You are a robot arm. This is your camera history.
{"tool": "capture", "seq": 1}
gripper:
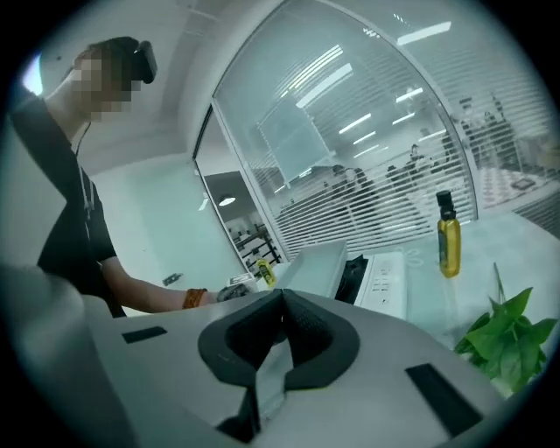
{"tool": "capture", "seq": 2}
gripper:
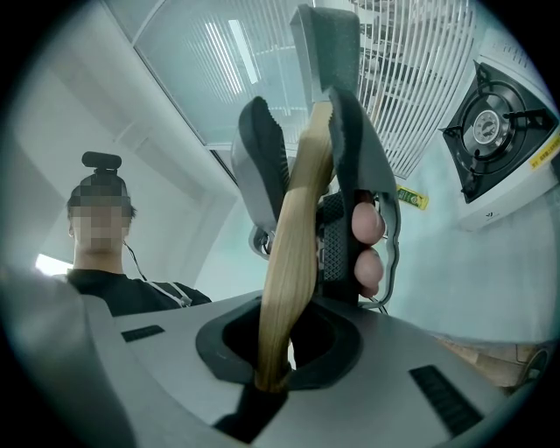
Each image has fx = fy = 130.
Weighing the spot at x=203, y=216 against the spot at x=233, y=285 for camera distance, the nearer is the spot at x=233, y=285.
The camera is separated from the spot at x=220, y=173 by 145.6cm.
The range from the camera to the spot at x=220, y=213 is 210.8cm.
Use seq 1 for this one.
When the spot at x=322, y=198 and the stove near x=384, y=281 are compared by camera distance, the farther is the spot at x=322, y=198.
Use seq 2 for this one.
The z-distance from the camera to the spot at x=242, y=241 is 169.8cm.
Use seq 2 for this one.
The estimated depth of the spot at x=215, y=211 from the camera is 215.7cm.
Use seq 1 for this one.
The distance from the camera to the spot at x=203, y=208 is 152.0cm.
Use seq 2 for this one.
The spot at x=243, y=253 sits 164.5cm from the camera.
